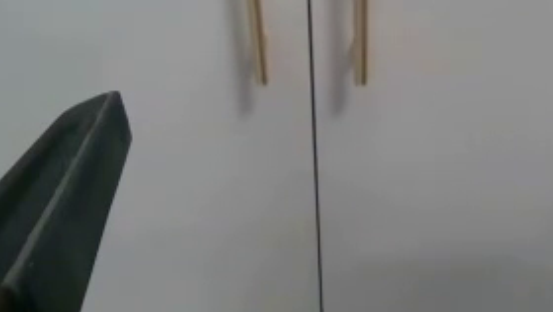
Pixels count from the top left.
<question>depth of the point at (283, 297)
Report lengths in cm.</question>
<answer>71.6</answer>
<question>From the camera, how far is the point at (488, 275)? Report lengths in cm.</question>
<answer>67.6</answer>
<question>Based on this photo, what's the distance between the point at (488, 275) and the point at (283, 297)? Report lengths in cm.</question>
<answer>22.3</answer>
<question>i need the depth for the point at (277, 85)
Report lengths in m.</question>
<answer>0.546</answer>
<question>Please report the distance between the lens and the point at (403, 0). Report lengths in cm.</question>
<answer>48.9</answer>
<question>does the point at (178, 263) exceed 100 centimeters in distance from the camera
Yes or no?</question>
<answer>no</answer>
